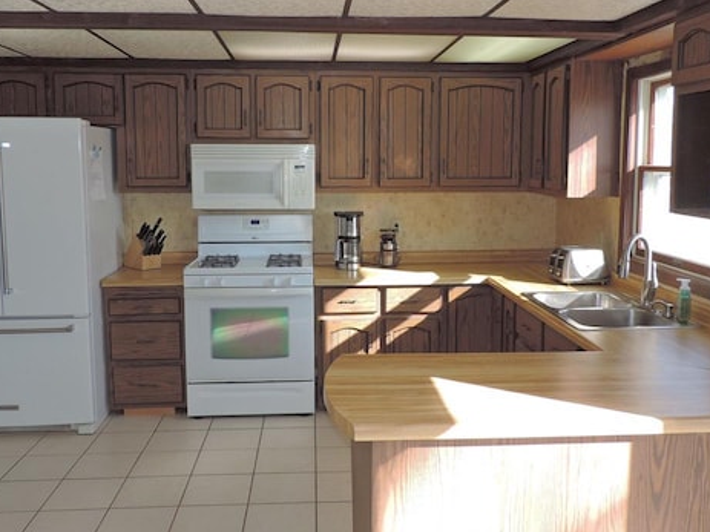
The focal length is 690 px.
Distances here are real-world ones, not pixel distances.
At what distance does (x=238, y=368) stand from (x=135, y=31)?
1933 mm

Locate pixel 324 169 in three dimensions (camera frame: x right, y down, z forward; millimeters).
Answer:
(-192, -606, 4324)

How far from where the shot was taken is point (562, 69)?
3.75 m

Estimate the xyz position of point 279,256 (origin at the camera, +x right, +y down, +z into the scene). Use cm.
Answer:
(-48, -6, 441)

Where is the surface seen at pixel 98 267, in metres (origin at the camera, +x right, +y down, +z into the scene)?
(-1.48, 0.01, 4.01)

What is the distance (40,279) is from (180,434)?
114 cm

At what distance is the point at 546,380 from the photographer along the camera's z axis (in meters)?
2.13

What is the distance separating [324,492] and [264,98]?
234 centimetres

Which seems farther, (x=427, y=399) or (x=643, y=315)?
(x=643, y=315)

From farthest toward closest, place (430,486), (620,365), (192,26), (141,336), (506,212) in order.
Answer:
(506,212), (141,336), (192,26), (620,365), (430,486)

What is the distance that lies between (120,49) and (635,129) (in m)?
2.80

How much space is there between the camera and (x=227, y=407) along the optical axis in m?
4.10

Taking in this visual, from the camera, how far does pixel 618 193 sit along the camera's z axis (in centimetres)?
373

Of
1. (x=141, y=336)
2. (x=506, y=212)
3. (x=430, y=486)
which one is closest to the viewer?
(x=430, y=486)

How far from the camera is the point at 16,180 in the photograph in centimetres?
369

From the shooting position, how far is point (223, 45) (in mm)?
3647

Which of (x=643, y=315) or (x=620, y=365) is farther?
(x=643, y=315)

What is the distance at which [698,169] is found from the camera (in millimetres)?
2527

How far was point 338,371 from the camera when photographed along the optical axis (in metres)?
2.20

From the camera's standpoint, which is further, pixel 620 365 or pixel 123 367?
pixel 123 367

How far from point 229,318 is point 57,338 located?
3.06 ft

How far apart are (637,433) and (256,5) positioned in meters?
2.02

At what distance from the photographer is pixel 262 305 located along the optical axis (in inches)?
158
